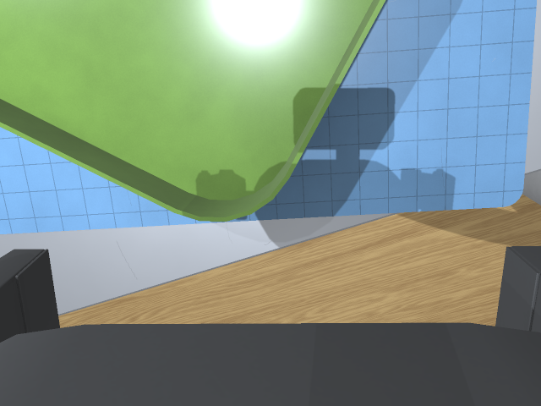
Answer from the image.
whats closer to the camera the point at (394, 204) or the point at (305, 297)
point at (394, 204)
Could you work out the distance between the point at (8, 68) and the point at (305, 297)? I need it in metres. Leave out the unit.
1.07
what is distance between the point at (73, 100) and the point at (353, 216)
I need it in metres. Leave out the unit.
0.22
